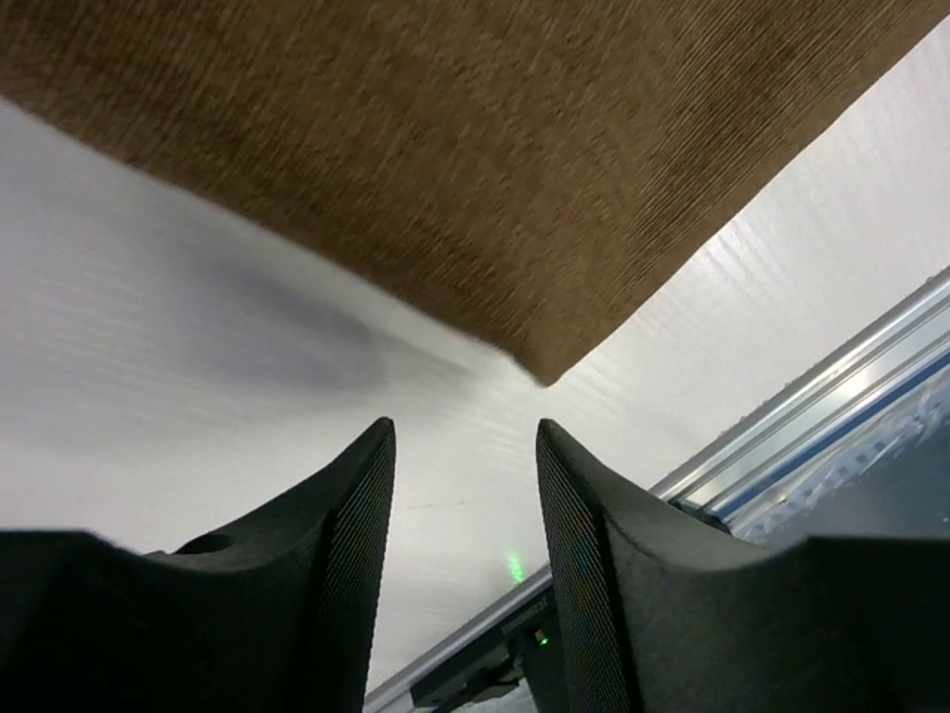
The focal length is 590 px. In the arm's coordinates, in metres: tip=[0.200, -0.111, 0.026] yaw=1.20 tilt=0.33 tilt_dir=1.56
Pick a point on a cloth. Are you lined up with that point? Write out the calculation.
Cloth: at (515, 162)
Going straight down, the gripper lands at: (444, 383)
Error right in the picture: about 0.013 m
Error up in the picture: about 0.067 m
Picture right, in the arm's axes = (cos(yaw), sin(yaw)) = (cos(1.20), sin(1.20)) = (0.362, 0.932)
Picture up, in the arm's axes = (-sin(yaw), cos(yaw)) = (-0.932, 0.362)
Move = error right * picture right + error up * picture up = 0.013 * (0.362, 0.932) + 0.067 * (-0.932, 0.362) = (-0.058, 0.036) m
Target = tip + move = (0.200, -0.111) + (-0.058, 0.036) = (0.142, -0.075) m
Distance to move = sqrt((-0.058)^2 + 0.036^2) = 0.068 m
Lined up (within 0.02 m)? 0.068 >= 0.02, so no
